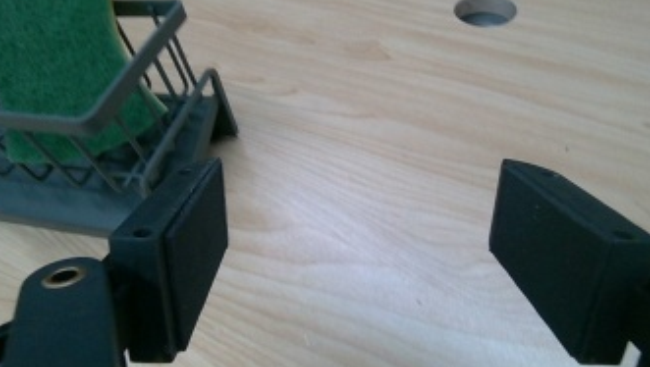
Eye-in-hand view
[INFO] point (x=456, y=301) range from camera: 8.3 inches.
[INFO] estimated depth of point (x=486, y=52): 12.6 inches.
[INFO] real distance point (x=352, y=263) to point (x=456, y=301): 2.2 inches.
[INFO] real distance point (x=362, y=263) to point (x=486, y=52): 7.8 inches.
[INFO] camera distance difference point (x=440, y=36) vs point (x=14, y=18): 5.7 inches.
